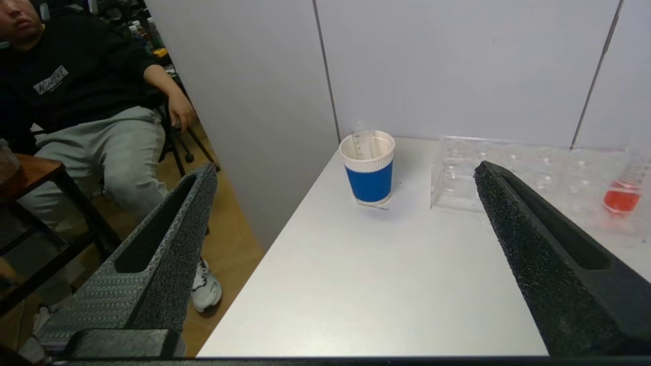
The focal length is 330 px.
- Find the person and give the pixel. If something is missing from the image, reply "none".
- 76,97
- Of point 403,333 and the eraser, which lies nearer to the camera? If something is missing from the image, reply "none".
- none
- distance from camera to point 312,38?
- 594 mm.
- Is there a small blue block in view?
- no
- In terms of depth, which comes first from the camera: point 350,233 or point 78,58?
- Point 350,233 is closer to the camera.
